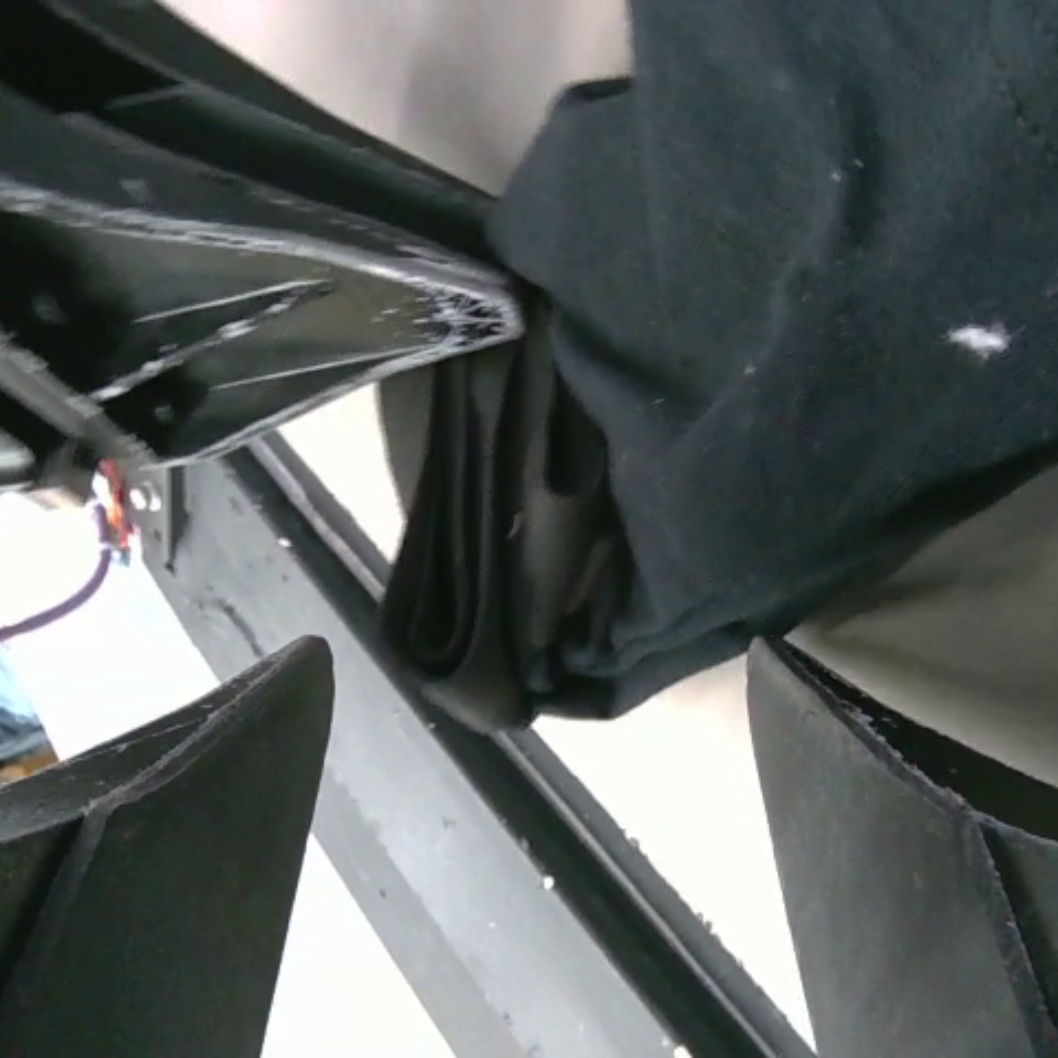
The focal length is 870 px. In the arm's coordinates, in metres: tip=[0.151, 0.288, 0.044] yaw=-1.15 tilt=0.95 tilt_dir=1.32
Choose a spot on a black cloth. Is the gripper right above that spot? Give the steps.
Black cloth: pixel (858, 254)
Where the gripper would land: (540, 653)
Offset right in the picture ≈ 0.050 m
Offset up in the picture ≈ 0.067 m
Picture right, in the arm's axes = (cos(yaw), sin(yaw)) = (cos(-1.15), sin(-1.15)) = (0.408, -0.913)
Picture up, in the arm's axes = (-sin(yaw), cos(yaw)) = (0.913, 0.408)
Move = offset right × picture right + offset up × picture up = 0.050 × (0.408, -0.913) + 0.067 × (0.913, 0.408) = (0.082, -0.018) m
Target = tip + move = (0.151, 0.288) + (0.082, -0.018) = (0.233, 0.270) m
Length of the move = √(0.082² + (-0.018)²) = 0.084 m
Lined up (within 0.02 m)? 0.084 ≥ 0.02, so no
